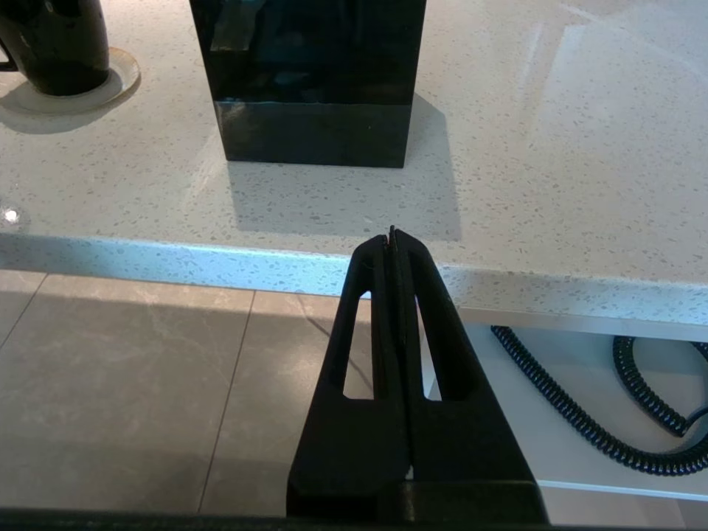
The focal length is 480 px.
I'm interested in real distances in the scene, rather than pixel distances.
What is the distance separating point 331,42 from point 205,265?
0.155 metres

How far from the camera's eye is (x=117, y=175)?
13.35 inches

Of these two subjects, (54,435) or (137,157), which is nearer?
(137,157)

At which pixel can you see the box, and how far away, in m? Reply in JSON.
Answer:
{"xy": [312, 74], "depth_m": 0.276}

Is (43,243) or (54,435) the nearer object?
(43,243)

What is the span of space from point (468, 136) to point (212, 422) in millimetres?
959

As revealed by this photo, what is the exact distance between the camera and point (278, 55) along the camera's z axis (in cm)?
26.9

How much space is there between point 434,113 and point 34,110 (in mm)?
328

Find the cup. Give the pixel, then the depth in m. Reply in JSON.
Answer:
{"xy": [53, 41], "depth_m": 0.362}

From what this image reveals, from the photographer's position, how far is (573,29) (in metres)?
0.503

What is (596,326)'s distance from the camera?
1.033 ft

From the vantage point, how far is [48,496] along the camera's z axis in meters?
1.007

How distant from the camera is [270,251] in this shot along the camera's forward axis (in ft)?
0.969

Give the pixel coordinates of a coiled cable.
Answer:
[614, 435]

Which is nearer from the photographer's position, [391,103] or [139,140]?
[391,103]

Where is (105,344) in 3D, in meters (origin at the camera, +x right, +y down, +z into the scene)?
(-0.639, 0.205, 1.215)

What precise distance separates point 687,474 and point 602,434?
11.5 centimetres

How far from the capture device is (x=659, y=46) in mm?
482

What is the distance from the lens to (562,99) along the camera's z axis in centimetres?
41.4

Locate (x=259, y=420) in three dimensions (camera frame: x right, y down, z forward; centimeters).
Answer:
(-21.9, 36.1, 110.6)
